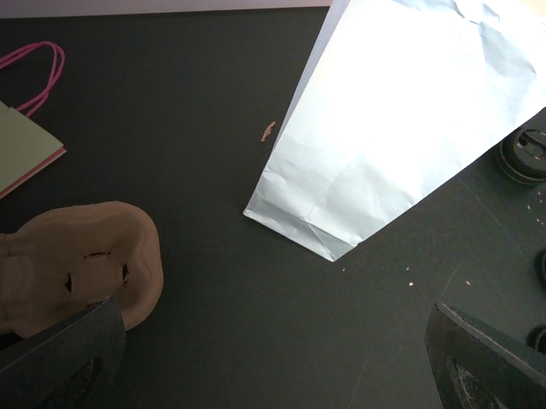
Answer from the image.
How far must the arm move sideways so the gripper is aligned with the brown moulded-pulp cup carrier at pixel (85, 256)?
16.6 cm left.
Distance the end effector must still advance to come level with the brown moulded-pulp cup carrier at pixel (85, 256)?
16.6 cm.
